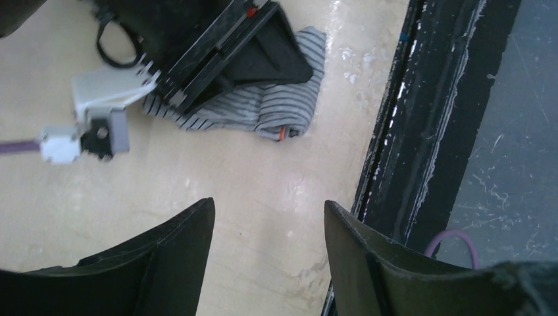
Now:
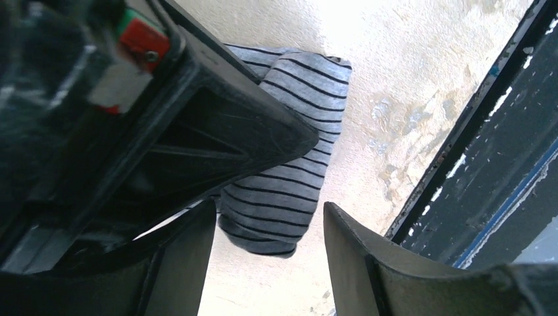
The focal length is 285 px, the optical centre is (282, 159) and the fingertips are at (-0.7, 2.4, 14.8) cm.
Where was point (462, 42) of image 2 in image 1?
[381, 17]
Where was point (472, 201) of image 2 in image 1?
[419, 117]
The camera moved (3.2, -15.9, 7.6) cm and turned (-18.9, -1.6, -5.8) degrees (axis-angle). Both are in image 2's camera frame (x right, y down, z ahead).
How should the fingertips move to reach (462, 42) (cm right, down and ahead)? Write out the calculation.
Same point in image 1: (381, 17)
Lens distortion: small
Without the rotation = (381, 17) rotated by (18.9, 1.6, 5.8) degrees = (441, -117)
Shift in y = -117 - 42 = -159 px
Pixels from centre = -117 - 159 = -276 px
Depth = (focal length × move down - pixels from centre × move ahead) / shift = (285 × (-15.9) - (-276) × 7.6) / (-159) = (-4531.5 - (-2097.6)) / (-159) = -2433.9 / (-159) = 15.3 cm
Right of the camera ≈ 9.8 cm
Down from the camera ≈ -6.4 cm
From the fingertips = (right, down, depth) - fingertips = (9.8, -6.4, 15.3) - (-0.7, 2.4, 14.8) = (10.5, -8.8, 0.5) cm
Is that point where the fingertips would close? no
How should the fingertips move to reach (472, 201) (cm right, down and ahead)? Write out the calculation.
Same point in image 1: (419, 117)
Lens distortion: small
Without the rotation = (419, 117) rotated by (18.9, 1.6, 5.8) degrees = (453, 28)
Shift in y = 28 - 201 = -173 px
Pixels from centre = 28 - 159 = -131 px
Depth = (focal length × move down - pixels from centre × move ahead) / shift = (285 × (-15.9) - (-131) × 7.6) / (-173) = (-4531.5 - (-995.6)) / (-173) = -3535.9 / (-173) = 20.4 cm
Right of the camera ≈ 13.8 cm
Down from the camera ≈ 3.0 cm
From the fingertips = (right, down, depth) - fingertips = (13.8, 3.0, 20.4) - (-0.7, 2.4, 14.8) = (14.5, 0.6, 5.6) cm
Is that point where the fingertips would close? no
